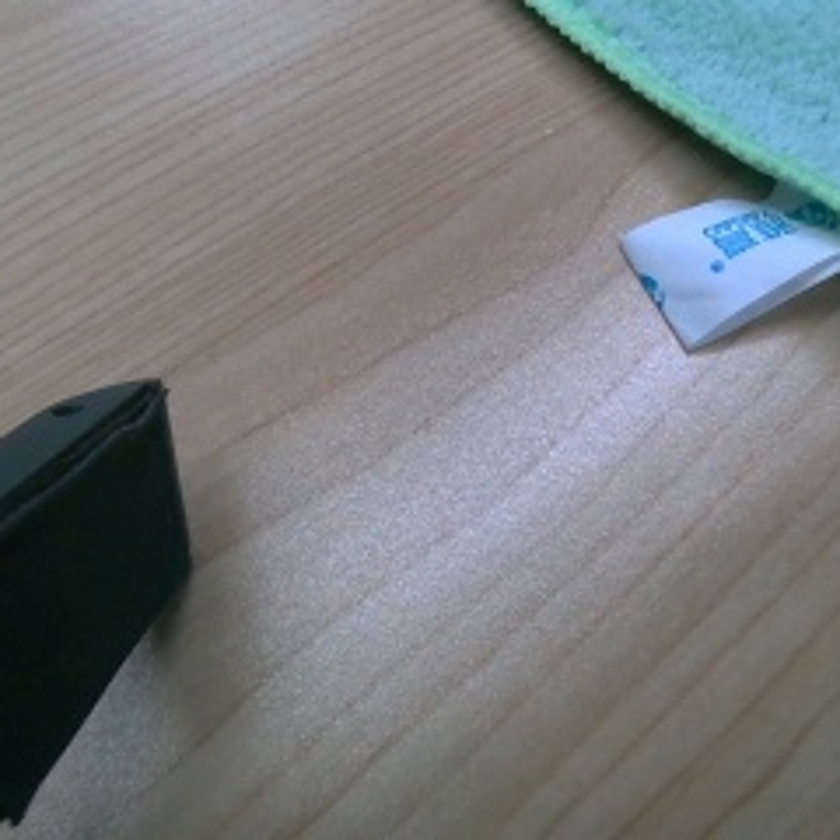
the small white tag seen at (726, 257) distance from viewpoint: 107 mm.
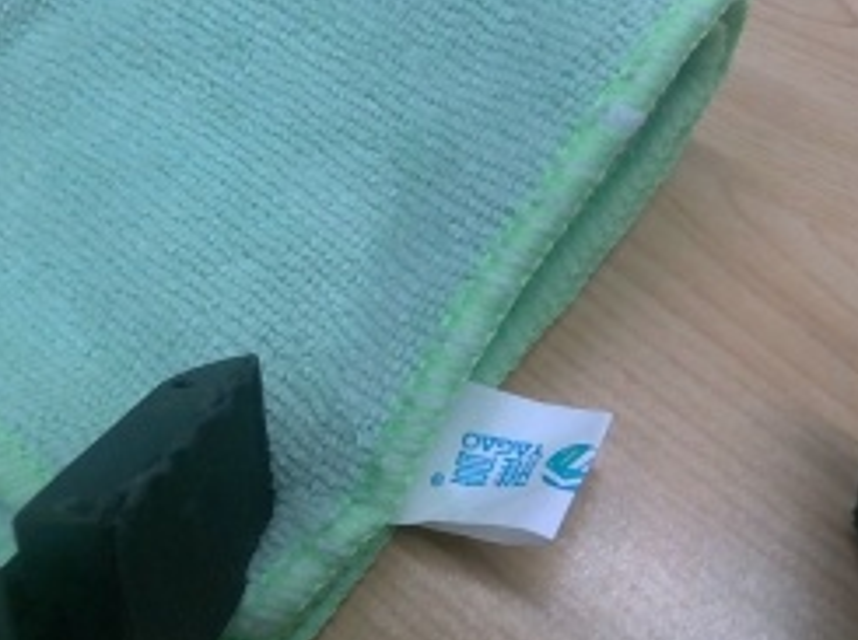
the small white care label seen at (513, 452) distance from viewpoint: 90 mm.
